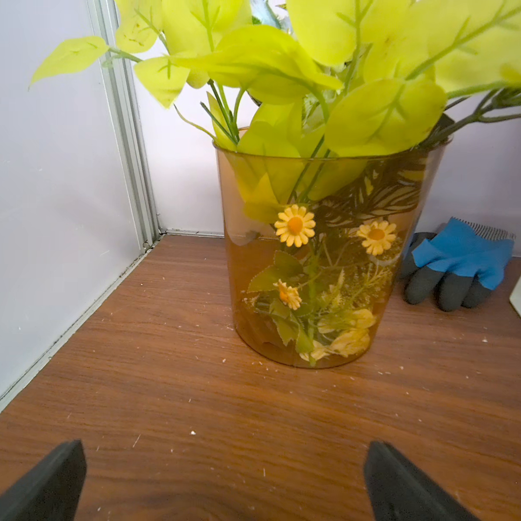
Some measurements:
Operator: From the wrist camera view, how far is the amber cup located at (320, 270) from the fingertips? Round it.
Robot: 15 cm
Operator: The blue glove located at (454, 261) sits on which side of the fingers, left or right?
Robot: right
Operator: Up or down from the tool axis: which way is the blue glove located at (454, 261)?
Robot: down
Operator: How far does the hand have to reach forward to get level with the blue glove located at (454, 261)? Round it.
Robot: 25 cm
